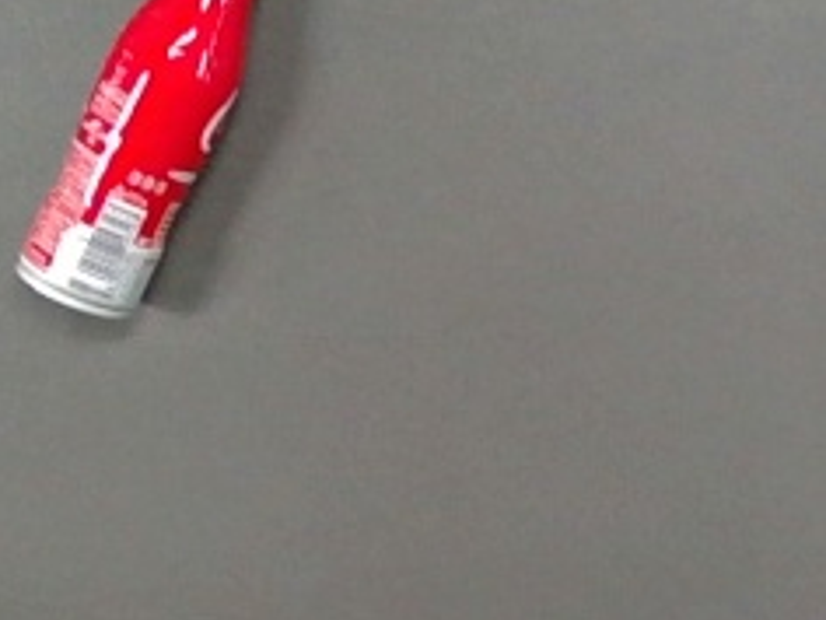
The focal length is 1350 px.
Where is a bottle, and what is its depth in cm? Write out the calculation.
Pixel: (166, 96)
Edges: (102, 70), (219, 124)
Size in the image = sqrt((219 - 102)^2 + (124 - 70)^2) = 129 px
Physical size ≈ 5.2 cm
Distance from the camera = focal length * physical size / size in the image = 1350 * 5.2 / 129 = 54.4 cm
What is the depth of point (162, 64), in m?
0.561
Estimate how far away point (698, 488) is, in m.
0.644
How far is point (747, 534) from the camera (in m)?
0.650
